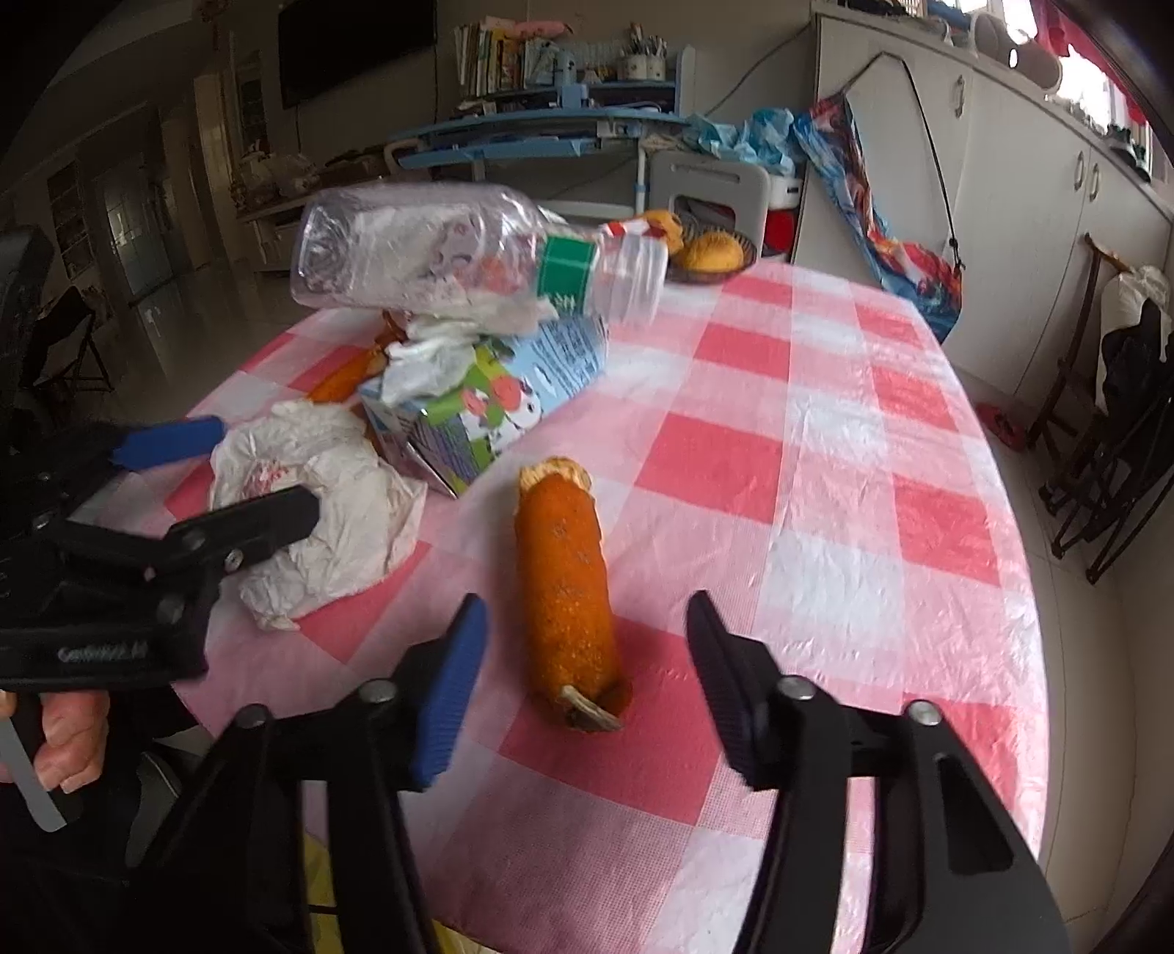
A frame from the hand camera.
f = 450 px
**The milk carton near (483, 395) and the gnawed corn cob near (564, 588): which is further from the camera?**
the milk carton

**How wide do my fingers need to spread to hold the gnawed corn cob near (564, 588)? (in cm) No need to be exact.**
roughly 3 cm

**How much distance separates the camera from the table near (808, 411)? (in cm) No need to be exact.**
roughly 22 cm

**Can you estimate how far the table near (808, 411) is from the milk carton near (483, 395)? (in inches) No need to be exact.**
roughly 6 in

